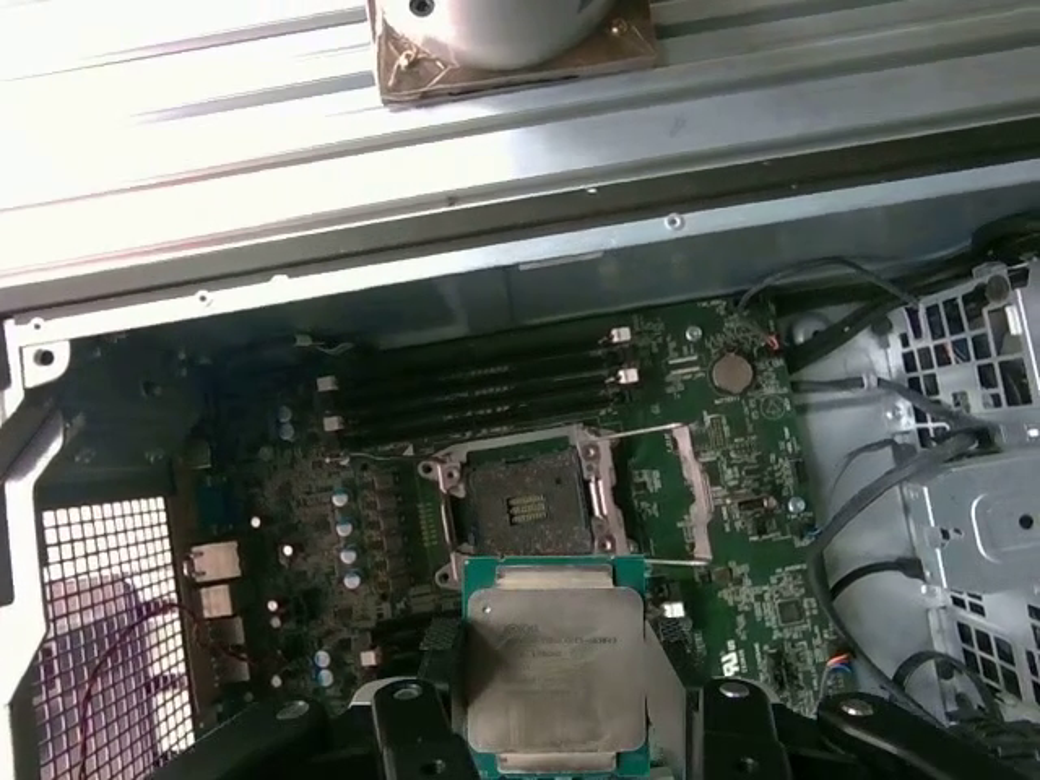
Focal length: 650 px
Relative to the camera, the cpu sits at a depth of 15.6cm.
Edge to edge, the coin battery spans 2.1cm.
